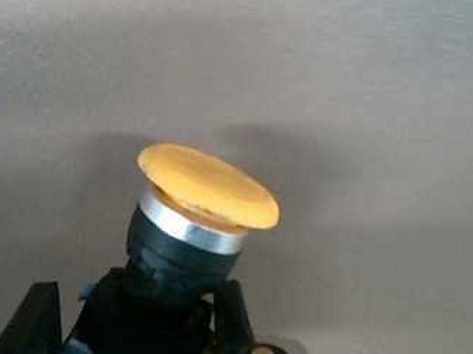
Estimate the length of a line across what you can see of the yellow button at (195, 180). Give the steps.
True size: about 3.9 cm
Edges: (140, 153), (276, 221)
Size in the image = sqrt((276 - 140)^2 + (221 - 153)^2) = 152 px
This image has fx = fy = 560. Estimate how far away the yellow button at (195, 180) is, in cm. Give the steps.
Depth = focal length * true size / size in the image = 560 * 3.9 / 152 = 14.4 cm
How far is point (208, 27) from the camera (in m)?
0.17
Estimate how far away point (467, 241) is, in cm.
17.4
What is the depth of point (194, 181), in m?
0.14
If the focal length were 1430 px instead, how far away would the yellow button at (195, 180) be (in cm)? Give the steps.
Depth = focal length * true size / size in the image = 1430 * 3.9 / 152 = 36.7 cm
